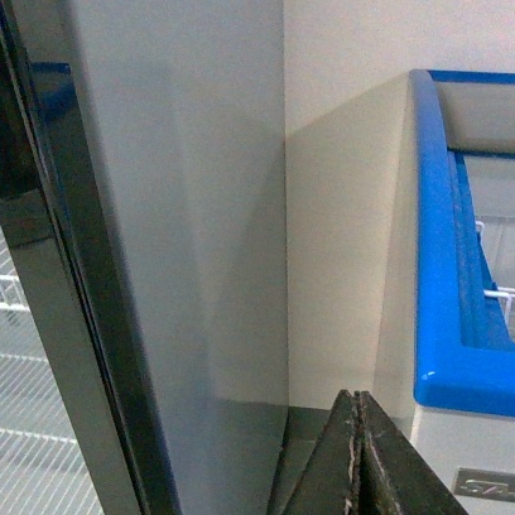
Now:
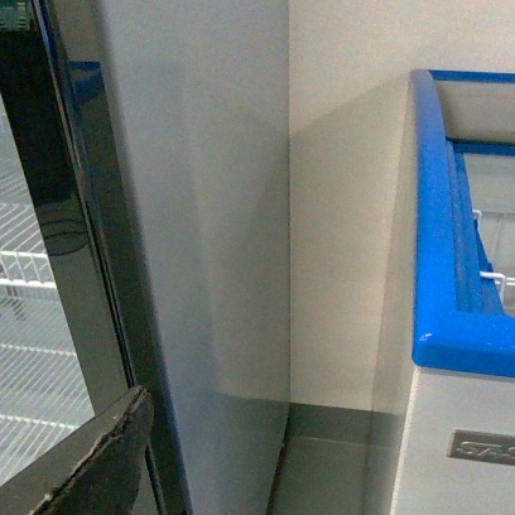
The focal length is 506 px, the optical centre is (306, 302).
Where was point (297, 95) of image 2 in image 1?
[292, 97]
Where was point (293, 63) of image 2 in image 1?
[288, 64]
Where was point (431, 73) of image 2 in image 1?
[430, 74]
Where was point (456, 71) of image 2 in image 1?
[456, 71]
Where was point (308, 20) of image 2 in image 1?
[303, 20]
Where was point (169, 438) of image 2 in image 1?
[159, 465]
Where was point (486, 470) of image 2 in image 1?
[492, 509]
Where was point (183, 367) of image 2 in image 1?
[173, 391]
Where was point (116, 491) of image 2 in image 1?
on the gripper
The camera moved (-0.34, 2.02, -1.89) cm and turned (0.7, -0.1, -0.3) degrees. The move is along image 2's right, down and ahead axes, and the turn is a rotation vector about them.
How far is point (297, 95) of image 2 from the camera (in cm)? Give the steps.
Match in image 1: (292, 97)
Lens distortion: small
Corrected for the turn = (292, 97) rotated by (-0.7, 0.1, 0.3) degrees = (294, 104)
Shift in y = 104 - 95 = 9 px, too small to triangulate
Depth by eye: about 73.3 cm
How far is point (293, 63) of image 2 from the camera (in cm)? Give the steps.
Match in image 1: (288, 64)
Lens distortion: small
Corrected for the turn = (288, 64) rotated by (-0.7, 0.1, 0.3) degrees = (290, 71)
Shift in y = 71 - 63 = 8 px, too small to triangulate
Depth by eye: about 70.7 cm
